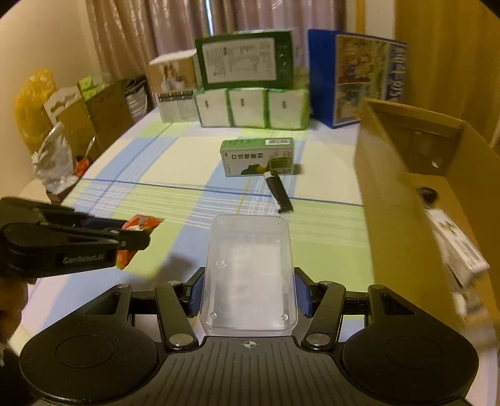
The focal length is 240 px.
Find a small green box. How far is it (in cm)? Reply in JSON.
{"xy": [247, 157], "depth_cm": 36.6}
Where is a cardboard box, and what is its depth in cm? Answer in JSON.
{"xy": [408, 148], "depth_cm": 33.0}
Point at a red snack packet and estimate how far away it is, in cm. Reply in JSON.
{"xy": [139, 223], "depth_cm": 22.1}
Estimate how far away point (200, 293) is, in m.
0.115
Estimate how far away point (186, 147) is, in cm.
48.9
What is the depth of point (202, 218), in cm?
34.0
